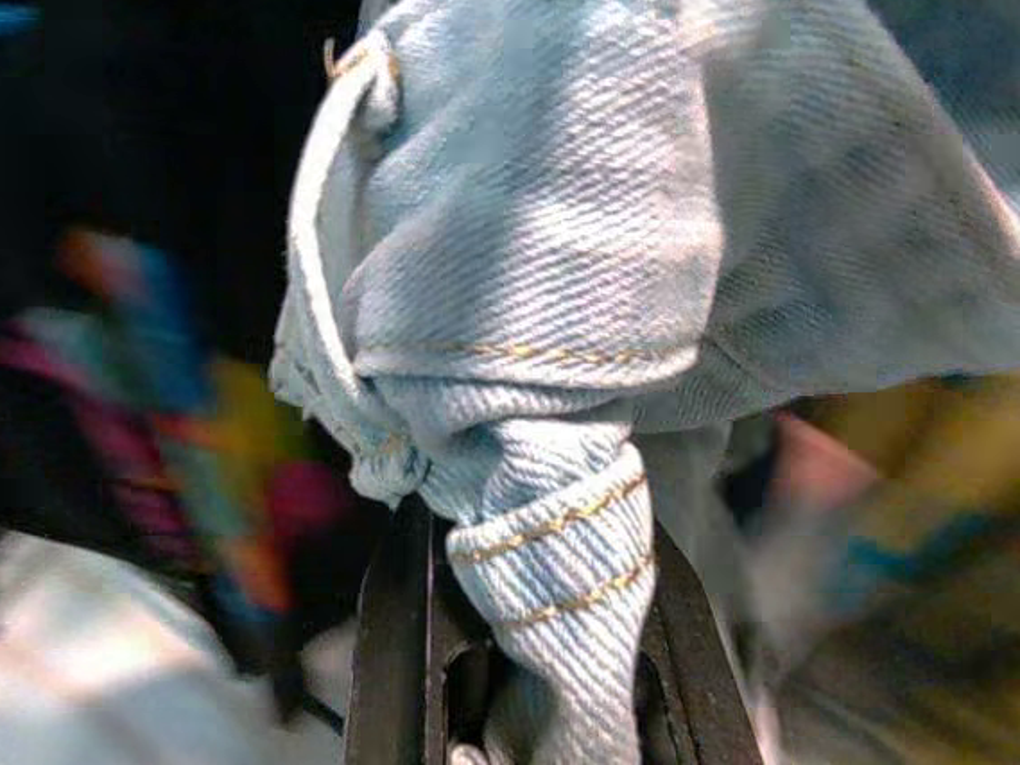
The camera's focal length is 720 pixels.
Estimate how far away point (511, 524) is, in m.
0.062
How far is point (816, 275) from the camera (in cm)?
8.2
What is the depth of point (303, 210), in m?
0.074
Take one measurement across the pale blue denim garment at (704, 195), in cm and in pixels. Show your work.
Actual size ≈ 6.6 cm
Edges: (350, 456), (902, 50)
Size in the image = √((902 - 350)² + (456 - 50)²) = 685 px
